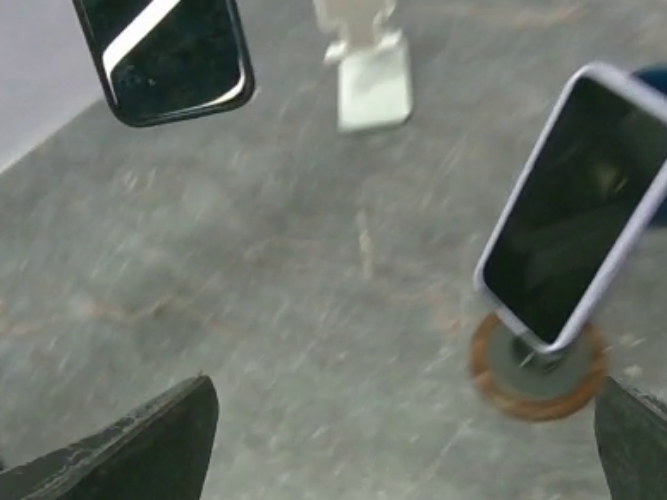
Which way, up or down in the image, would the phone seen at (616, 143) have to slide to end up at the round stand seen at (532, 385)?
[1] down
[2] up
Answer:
[1]
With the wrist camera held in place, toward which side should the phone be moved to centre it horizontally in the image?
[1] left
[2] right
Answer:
[1]
